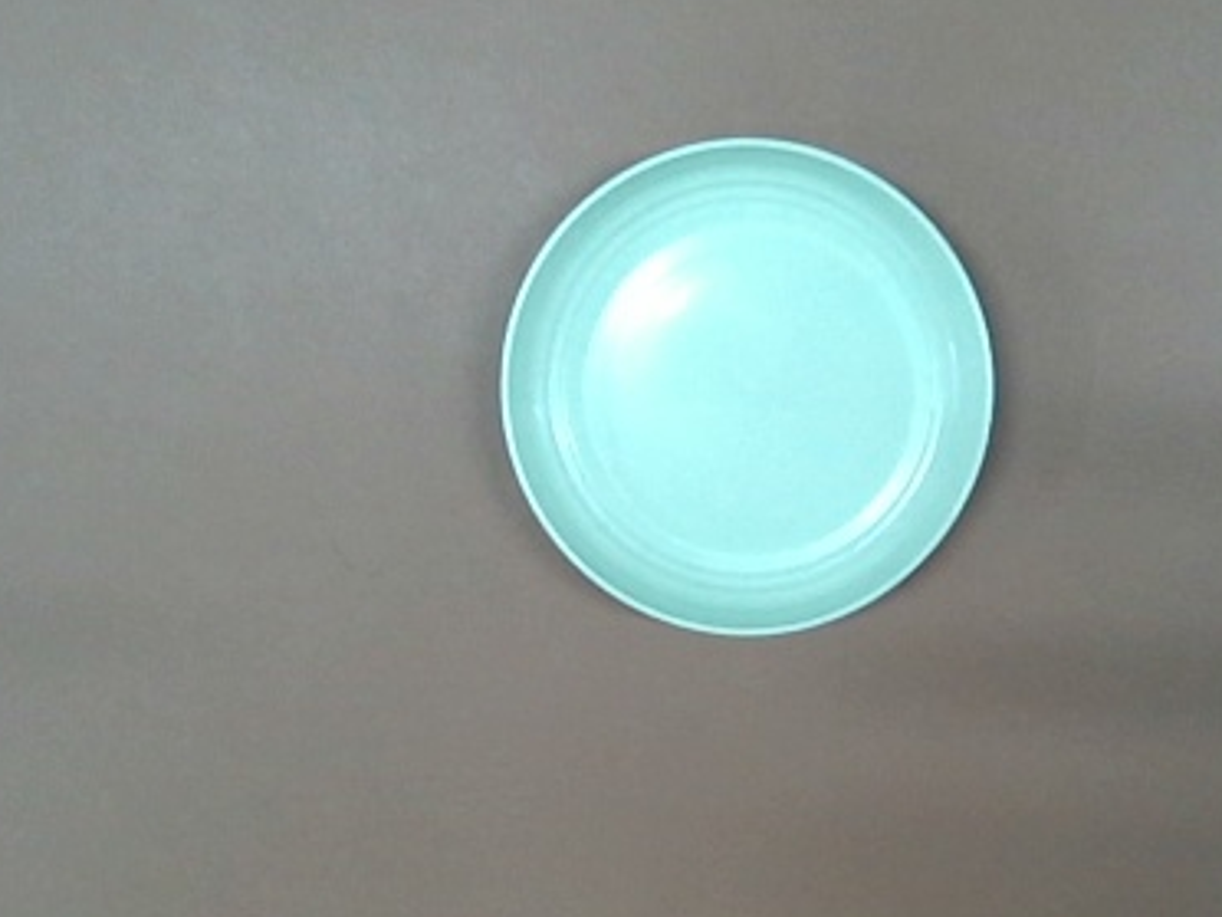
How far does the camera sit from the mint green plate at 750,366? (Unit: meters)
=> 0.534
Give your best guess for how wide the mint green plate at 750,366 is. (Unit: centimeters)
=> 19.8
